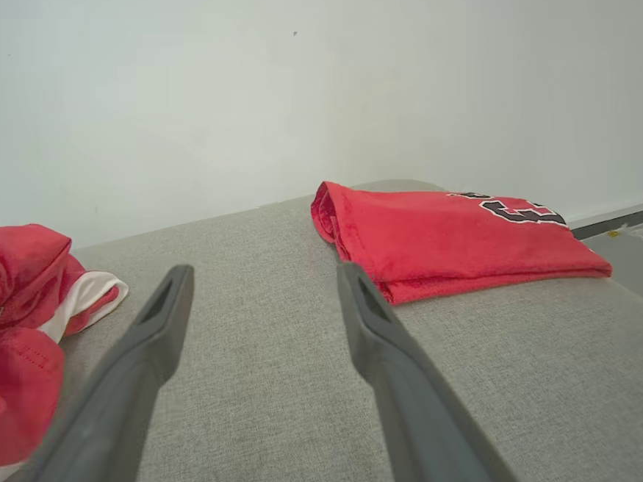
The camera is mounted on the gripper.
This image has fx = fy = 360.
The estimated depth of the spot at pixel 400,389 from the camera is 7.5 centimeters.
The depth of the spot at pixel 503,84 is 69.9 centimeters.
From the viewpoint of this photo, the spot at pixel 219,406 is 21.4 centimeters away.
Along the camera's viewing axis, the spot at pixel 148,119 is 54.2 centimeters out.
The spot at pixel 283,1 lies at roughly 53.1 centimeters from the camera.
The camera is separated from the spot at pixel 606,367 by 23.2 centimeters.
